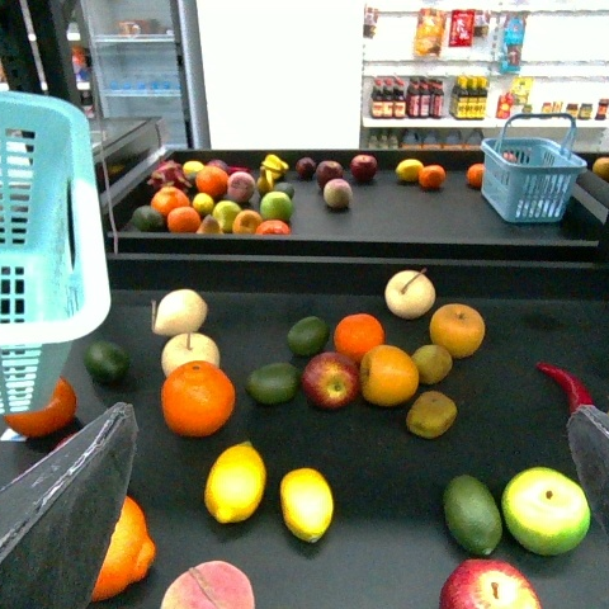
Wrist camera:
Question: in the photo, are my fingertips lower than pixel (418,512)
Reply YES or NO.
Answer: NO

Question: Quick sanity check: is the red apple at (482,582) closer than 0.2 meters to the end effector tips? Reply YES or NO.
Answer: NO

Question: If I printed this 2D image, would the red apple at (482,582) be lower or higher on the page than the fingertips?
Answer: lower

